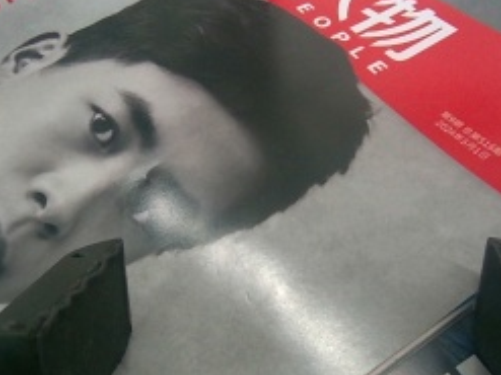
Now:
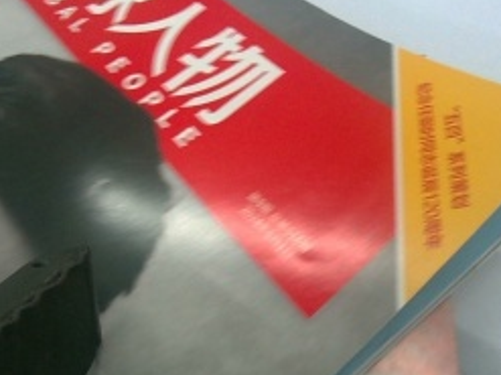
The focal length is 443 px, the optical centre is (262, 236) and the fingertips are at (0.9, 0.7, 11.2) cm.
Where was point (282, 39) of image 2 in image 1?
[453, 6]
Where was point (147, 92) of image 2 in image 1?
[336, 31]
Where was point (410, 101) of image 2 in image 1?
out of view
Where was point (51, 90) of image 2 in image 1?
[246, 18]
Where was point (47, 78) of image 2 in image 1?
[241, 8]
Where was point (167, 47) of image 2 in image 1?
[348, 1]
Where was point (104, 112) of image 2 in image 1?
[295, 38]
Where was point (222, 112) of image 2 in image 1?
[406, 53]
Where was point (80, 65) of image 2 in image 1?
[272, 4]
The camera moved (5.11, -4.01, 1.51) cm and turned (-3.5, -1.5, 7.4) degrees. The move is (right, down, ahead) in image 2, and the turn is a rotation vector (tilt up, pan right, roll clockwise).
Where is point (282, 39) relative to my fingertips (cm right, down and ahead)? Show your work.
Same point in image 1: (453, 6)
Lens distortion: small
Without the rotation = (453, 6) rotated by (3.5, 1.5, -7.4) degrees = (440, -57)
Shift in x = 440 - 282 = 158 px
Pixels from centre = 440 - 262 = 178 px
Depth = (focal length * move right - pixels from centre * move ahead) / shift = (443 * 5.11 - 178 * 1.51) / 158 = (2263.73 - 268.78) / 158 = 1994.95 / 158 = 12.6 cm
Right of the camera = (x - centre x) * depth / focal length = (282 - 262) * 12.6 / 443 = 0.6 cm
Down from the camera = (y - centre y) * depth / focal length = (39 - 236) * 12.6 / 443 = -5.6 cm
Offset = (right, down, depth) - fingertips = (0.6, -5.6, 12.6) - (0.9, 0.7, 11.2) = (-0.3, -6.3, 1.4) cm
Between the fingers? no
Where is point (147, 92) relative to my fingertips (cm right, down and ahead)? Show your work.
Same point in image 1: (336, 31)
Lens distortion: small
Without the rotation = (336, 31) rotated by (3.5, 1.5, -7.4) degrees = (321, -13)
Shift in x = 321 - 147 = 174 px
Pixels from centre = 321 - 262 = 59 px
Depth = (focal length * move right - pixels from centre * move ahead) / shift = (443 * 5.11 - 59 * 1.51) / 174 = (2263.73 - 89.09) / 174 = 2174.64 / 174 = 12.5 cm
Right of the camera = (x - centre x) * depth / focal length = (147 - 262) * 12.5 / 443 = -3.2 cm
Down from the camera = (y - centre y) * depth / focal length = (92 - 236) * 12.5 / 443 = -4.1 cm
Offset = (right, down, depth) - fingertips = (-3.2, -4.1, 12.5) - (0.9, 0.7, 11.2) = (-4.1, -4.8, 1.3) cm
Between the fingers? no
